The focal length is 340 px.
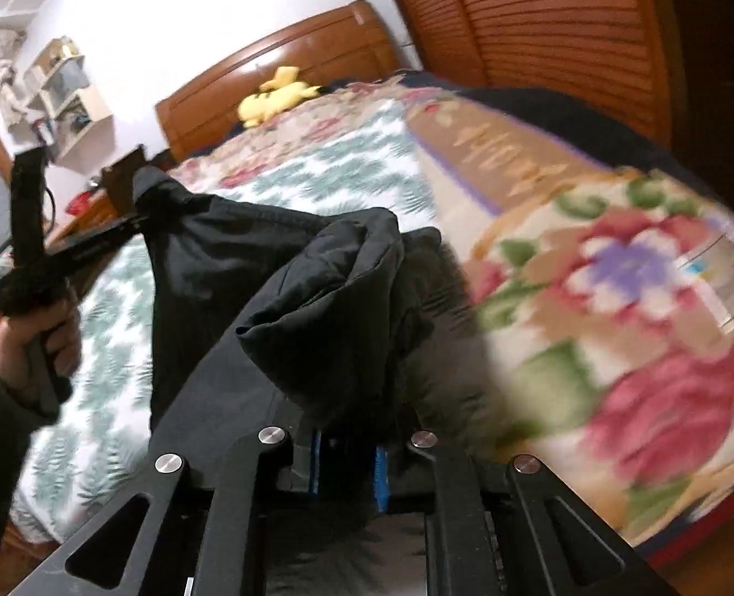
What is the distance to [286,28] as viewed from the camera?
4.679ft

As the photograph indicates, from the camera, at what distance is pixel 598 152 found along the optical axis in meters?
0.318

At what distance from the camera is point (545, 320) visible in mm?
212

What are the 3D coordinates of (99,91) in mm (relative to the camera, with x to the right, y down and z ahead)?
(-1786, -1389, 1411)

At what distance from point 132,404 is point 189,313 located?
271mm

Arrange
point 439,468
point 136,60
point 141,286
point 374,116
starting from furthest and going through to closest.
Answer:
point 136,60 → point 374,116 → point 141,286 → point 439,468

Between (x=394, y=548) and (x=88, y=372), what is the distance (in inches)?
25.66

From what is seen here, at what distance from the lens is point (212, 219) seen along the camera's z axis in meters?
0.241

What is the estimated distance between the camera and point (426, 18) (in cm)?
100.9

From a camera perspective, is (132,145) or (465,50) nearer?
(465,50)

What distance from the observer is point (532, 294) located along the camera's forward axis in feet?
0.782

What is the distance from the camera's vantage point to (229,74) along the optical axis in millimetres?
1527

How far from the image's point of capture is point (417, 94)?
2.526 feet

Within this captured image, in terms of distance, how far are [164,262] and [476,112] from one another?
22.55 inches

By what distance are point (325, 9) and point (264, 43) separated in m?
0.410

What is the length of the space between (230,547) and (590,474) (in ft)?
0.580

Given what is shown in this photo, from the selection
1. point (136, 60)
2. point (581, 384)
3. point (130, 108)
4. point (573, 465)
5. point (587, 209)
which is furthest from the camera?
point (130, 108)

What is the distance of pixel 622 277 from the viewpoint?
0.630 ft

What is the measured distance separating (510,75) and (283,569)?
3.264 ft

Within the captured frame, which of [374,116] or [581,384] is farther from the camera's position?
[374,116]

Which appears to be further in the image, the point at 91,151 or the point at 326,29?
the point at 91,151

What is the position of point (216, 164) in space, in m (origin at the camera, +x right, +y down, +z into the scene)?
(-0.732, -0.651, 1.441)

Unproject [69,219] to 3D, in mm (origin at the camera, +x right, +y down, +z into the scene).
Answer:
(-1920, -489, 1512)
